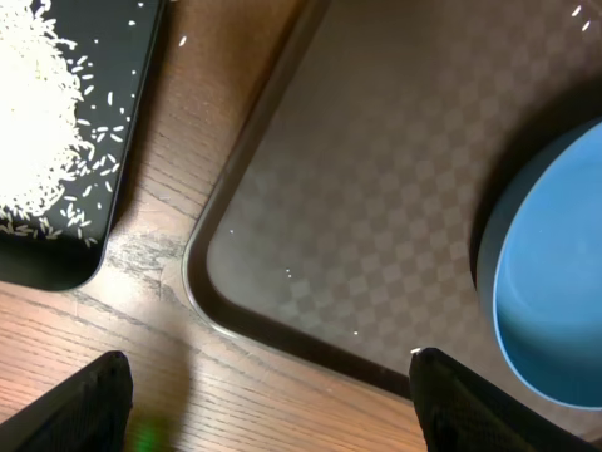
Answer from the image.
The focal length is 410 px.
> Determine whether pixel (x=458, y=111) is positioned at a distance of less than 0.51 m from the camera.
Yes
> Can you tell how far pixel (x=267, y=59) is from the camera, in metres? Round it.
That's 0.23 m.
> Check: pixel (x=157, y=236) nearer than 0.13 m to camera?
No
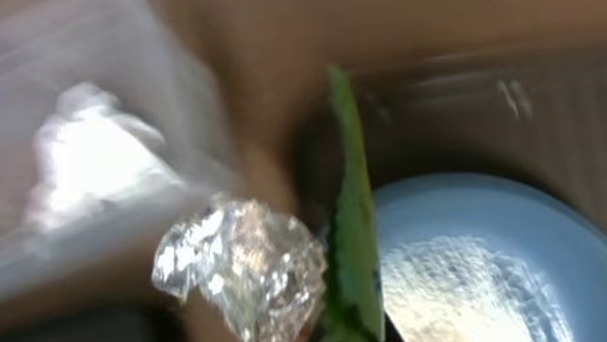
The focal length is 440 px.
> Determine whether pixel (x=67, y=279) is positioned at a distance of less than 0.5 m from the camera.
Yes
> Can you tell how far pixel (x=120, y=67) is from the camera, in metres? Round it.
That's 0.33 m.
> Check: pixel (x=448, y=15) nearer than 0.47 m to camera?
Yes
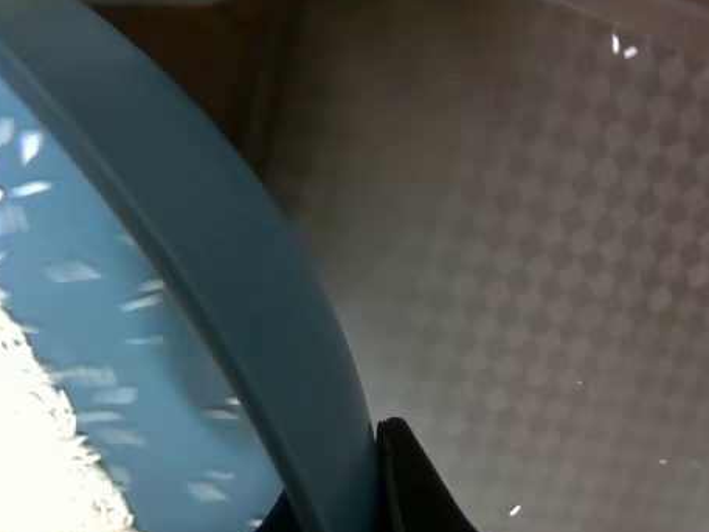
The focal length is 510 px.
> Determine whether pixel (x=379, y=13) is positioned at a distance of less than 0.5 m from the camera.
Yes
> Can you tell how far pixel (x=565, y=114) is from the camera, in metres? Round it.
That's 0.24 m.
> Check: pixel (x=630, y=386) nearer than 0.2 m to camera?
No
